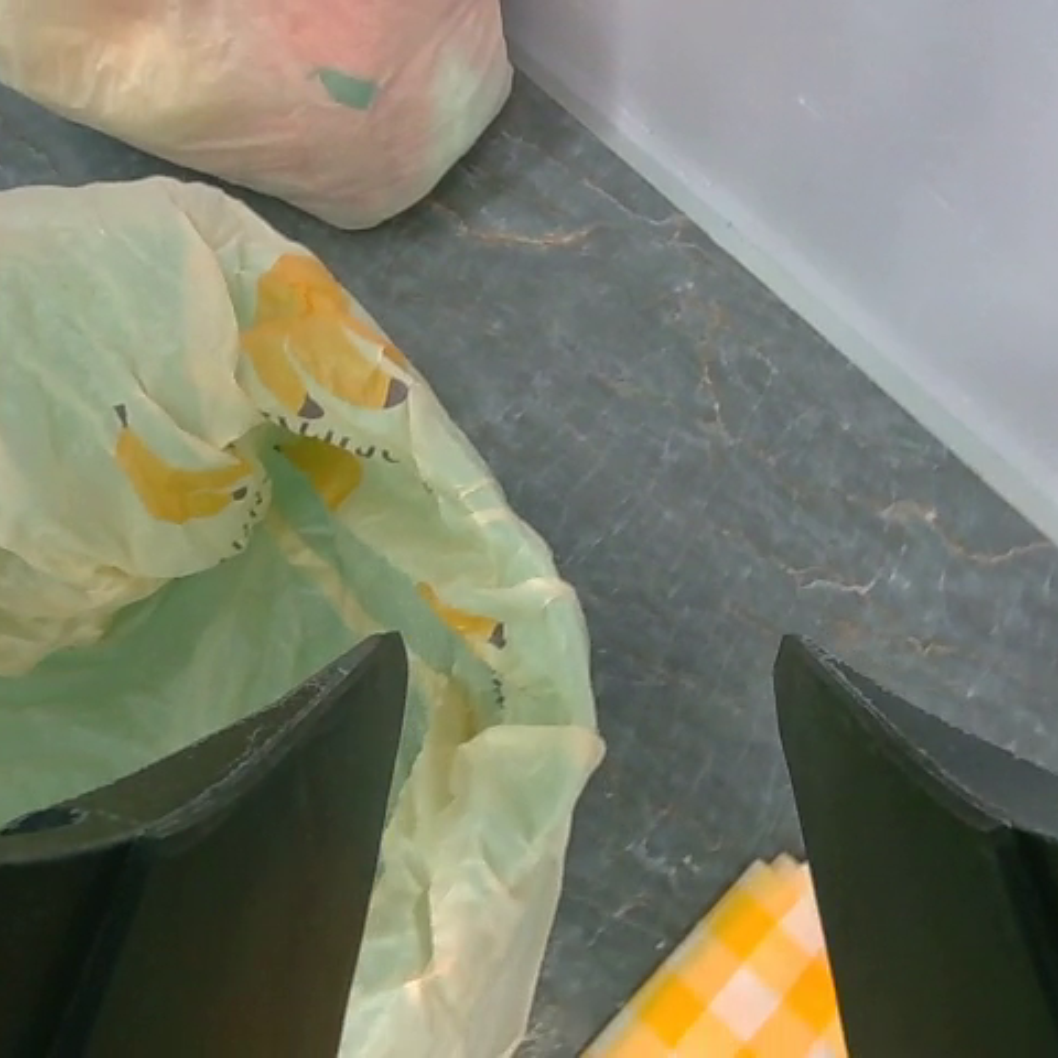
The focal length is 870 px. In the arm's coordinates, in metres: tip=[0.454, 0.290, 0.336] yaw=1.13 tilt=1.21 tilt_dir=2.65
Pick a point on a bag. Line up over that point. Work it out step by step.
Bag: at (181, 479)
Where the gripper would land: (564, 702)
Gap right in the picture ≈ -0.106 m
Gap up in the picture ≈ 0.065 m
Picture right, in the arm's axes = (cos(yaw), sin(yaw)) = (cos(1.13), sin(1.13)) = (0.427, 0.904)
Picture up, in the arm's axes = (-sin(yaw), cos(yaw)) = (-0.904, 0.427)
Move = gap right × picture right + gap up × picture up = -0.106 × (0.427, 0.904) + 0.065 × (-0.904, 0.427) = (-0.104, -0.068) m
Goal = tip + move = (0.454, 0.290) + (-0.104, -0.068) = (0.350, 0.222) m
Distance to move = √((-0.104)² + (-0.068)²) = 0.124 m
Lined up before the move (within 0.02 m)? 0.124 ≥ 0.02, so no
